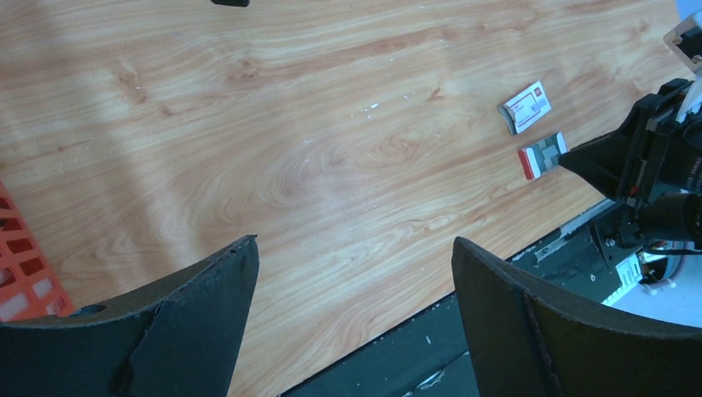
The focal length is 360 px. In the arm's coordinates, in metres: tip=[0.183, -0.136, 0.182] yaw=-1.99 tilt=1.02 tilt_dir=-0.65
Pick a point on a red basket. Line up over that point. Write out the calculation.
Red basket: pixel (32, 294)
Where the gripper would land: (281, 235)
Offset right in the picture ≈ -0.150 m
Offset up in the picture ≈ -0.034 m
Picture right, in the arm's axes = (cos(yaw), sin(yaw)) = (cos(-1.99), sin(-1.99)) = (-0.407, -0.913)
Picture up, in the arm's axes = (-sin(yaw), cos(yaw)) = (0.913, -0.407)
Move = offset right × picture right + offset up × picture up = -0.150 × (-0.407, -0.913) + (-0.034) × (0.913, -0.407) = (0.030, 0.151) m
Target = tip + move = (0.183, -0.136) + (0.030, 0.151) = (0.213, 0.015) m
Length of the move = √(0.030² + 0.151²) = 0.154 m
Lined up already (within 0.02 m)? 0.154 ≥ 0.02, so no
